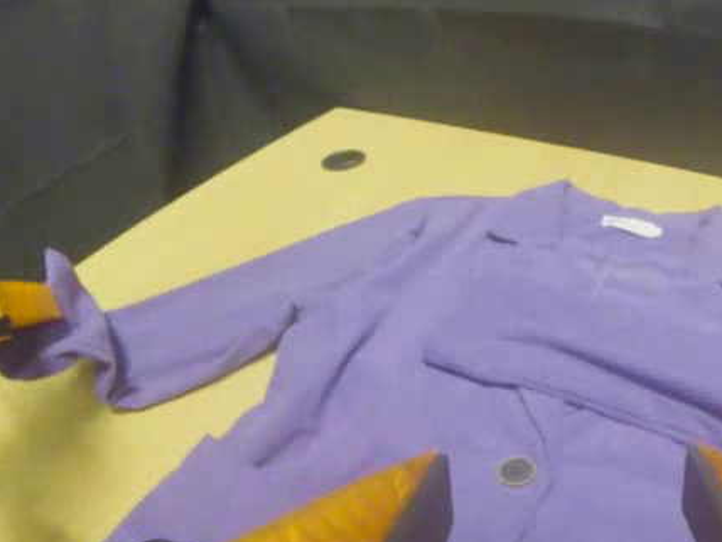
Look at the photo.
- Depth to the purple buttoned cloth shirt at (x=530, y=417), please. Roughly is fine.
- 11 inches, roughly.
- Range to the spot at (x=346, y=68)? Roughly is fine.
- 29 inches, roughly.
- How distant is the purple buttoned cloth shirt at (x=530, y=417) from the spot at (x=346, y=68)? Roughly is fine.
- Around 25 inches, point to point.
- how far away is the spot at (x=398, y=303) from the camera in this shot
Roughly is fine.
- Close to 16 inches.
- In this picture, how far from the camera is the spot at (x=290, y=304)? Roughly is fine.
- Looks like 17 inches.
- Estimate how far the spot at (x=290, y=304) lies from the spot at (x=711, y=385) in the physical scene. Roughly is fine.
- 12 inches
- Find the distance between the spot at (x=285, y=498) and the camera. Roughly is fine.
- Roughly 11 inches.
